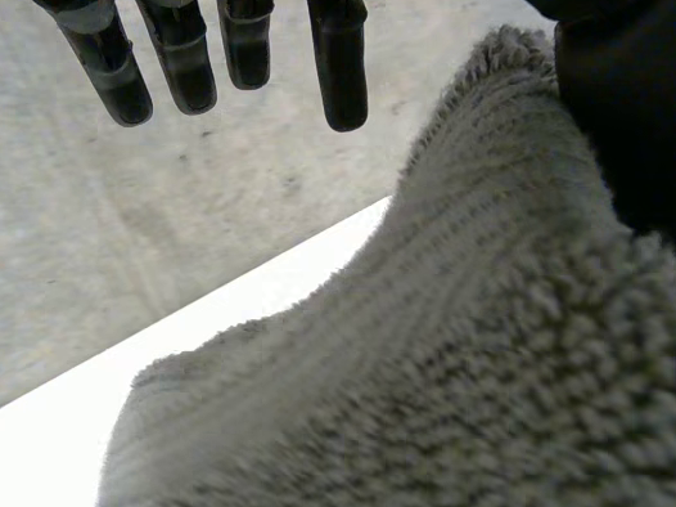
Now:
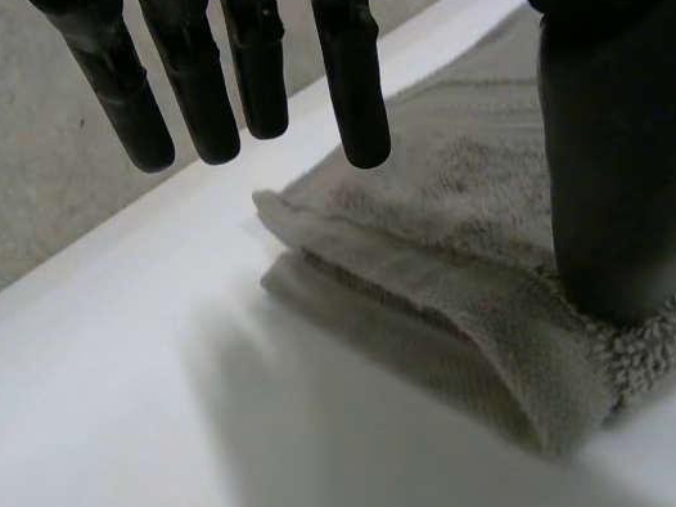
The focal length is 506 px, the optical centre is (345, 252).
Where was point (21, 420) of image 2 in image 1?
out of view
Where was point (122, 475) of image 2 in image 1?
out of view
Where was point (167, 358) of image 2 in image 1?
out of view
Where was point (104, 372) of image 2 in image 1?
out of view
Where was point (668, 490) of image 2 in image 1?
out of view
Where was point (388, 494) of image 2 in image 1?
out of view
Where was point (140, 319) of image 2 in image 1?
out of view
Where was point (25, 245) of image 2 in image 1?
out of view
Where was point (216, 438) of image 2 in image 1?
out of view
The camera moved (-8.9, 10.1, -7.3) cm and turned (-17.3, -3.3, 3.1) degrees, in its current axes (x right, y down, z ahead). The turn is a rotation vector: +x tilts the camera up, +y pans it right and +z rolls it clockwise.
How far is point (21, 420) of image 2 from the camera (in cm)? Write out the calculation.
Match in image 1: out of view, so can't triangulate
Depth by eye: about 31.9 cm
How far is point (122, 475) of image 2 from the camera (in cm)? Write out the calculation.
Match in image 1: out of view, so can't triangulate
Depth by eye: about 25.1 cm
